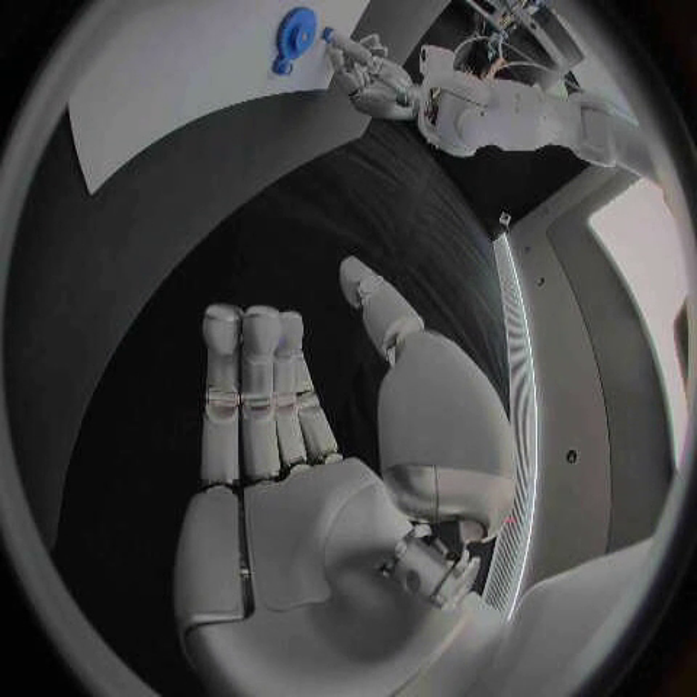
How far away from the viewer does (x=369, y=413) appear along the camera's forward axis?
0.613m

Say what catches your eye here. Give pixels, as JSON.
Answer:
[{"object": "disc", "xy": [296, 35]}]

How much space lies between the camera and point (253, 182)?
11.34 inches

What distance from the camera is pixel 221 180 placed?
213mm

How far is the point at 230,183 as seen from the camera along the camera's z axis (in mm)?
235

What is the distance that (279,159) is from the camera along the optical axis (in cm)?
31.1

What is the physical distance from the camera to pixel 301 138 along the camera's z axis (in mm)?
321

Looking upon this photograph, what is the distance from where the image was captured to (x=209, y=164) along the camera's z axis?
173 millimetres

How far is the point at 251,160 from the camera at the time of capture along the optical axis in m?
0.244

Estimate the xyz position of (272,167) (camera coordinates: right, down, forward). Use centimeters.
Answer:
(-13.9, -28.7, 31.0)
